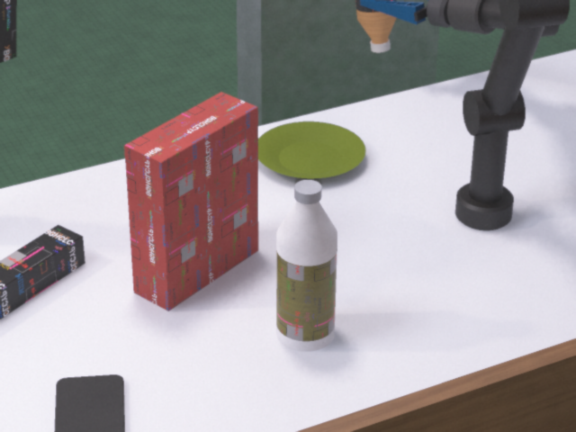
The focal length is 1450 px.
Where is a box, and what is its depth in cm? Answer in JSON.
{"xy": [193, 199], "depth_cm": 169.0}
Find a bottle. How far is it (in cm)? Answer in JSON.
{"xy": [375, 26], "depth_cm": 221.1}
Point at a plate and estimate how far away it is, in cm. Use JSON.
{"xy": [310, 149], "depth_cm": 204.3}
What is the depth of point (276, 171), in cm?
196.7
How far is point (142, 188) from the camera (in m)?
1.661
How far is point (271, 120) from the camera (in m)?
3.340
